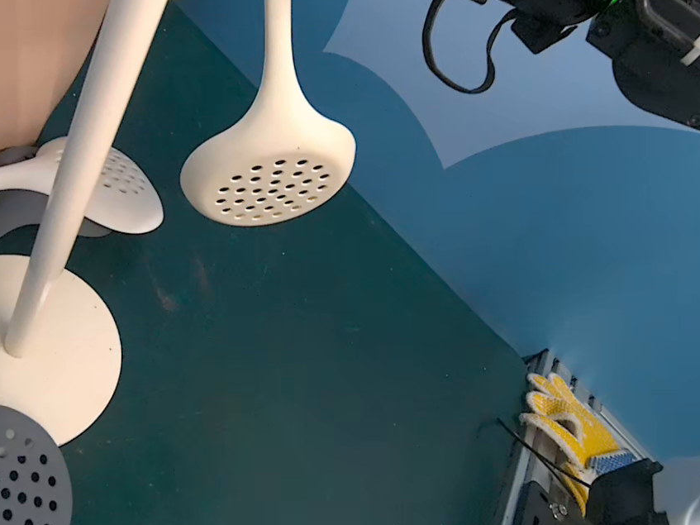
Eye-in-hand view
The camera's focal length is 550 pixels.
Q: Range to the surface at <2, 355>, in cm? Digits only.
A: 33.5
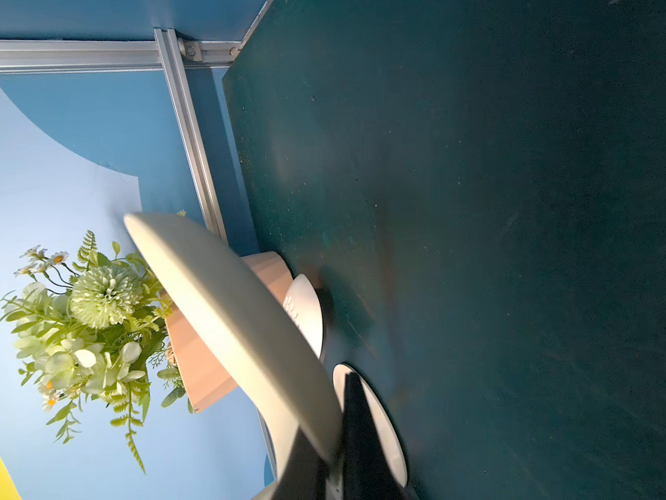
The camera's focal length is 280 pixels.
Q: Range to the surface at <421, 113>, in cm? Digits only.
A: 16.4
